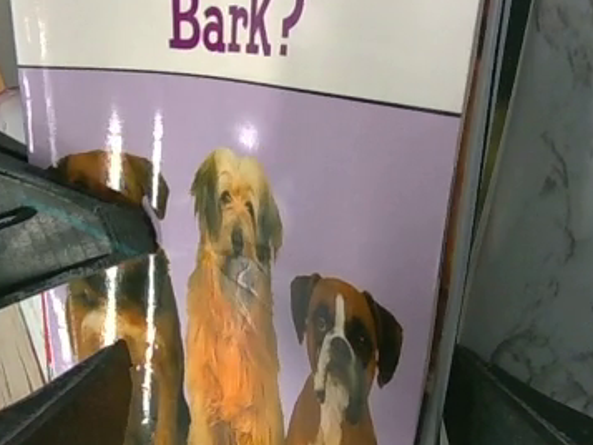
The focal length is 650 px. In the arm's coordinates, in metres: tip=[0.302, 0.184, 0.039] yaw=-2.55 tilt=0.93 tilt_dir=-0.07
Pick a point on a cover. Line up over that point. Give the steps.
Cover: pixel (243, 44)
Going straight down, the gripper lands at: (312, 349)
Gap right in the picture: about -0.026 m
Gap up in the picture: about 0.068 m
Picture right, in the arm's axes = (cos(yaw), sin(yaw)) = (cos(-2.55), sin(-2.55)) = (-0.830, -0.558)
Picture up, in the arm's axes = (-sin(yaw), cos(yaw)) = (0.558, -0.830)
Move = gap right * picture right + gap up * picture up = -0.026 * (-0.830, -0.558) + 0.068 * (0.558, -0.830) = (0.060, -0.042) m
Goal = tip + move = (0.302, 0.184) + (0.060, -0.042) = (0.362, 0.142) m
Length of the move = sqrt(0.060^2 + (-0.042)^2) = 0.073 m
Lined up before moving (within 0.02 m)? 0.073 >= 0.02, so no
